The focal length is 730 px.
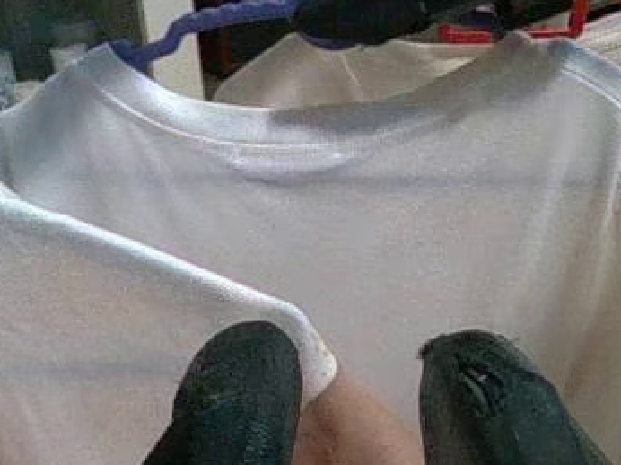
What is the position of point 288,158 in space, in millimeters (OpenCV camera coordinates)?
(-12, -37, 378)

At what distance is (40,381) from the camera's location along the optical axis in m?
0.234

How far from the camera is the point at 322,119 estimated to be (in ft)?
1.220

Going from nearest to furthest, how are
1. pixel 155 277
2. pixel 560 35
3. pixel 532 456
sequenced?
pixel 532 456, pixel 155 277, pixel 560 35

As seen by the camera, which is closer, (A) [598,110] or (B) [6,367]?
(B) [6,367]

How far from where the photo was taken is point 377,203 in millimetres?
385

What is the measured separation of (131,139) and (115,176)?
0.024 meters

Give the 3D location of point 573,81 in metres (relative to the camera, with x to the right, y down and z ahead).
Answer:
(0.123, -0.070, 0.350)

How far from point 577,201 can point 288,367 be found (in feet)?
1.039

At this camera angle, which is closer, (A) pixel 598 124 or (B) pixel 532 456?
(B) pixel 532 456

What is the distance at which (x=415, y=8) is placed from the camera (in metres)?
0.292

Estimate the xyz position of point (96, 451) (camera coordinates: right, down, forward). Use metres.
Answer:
(-0.076, 0.077, 0.248)

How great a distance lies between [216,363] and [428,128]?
0.991ft

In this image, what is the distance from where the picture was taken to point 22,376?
233 mm

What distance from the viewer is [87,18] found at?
2.874ft

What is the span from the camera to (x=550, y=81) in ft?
1.158

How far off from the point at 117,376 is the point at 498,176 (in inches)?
8.90

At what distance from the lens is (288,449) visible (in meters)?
0.076

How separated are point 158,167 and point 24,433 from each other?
0.173 m

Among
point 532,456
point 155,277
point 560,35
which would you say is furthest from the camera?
point 560,35

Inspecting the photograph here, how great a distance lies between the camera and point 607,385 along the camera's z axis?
0.409 m

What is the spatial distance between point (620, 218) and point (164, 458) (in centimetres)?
34.7

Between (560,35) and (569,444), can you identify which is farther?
(560,35)
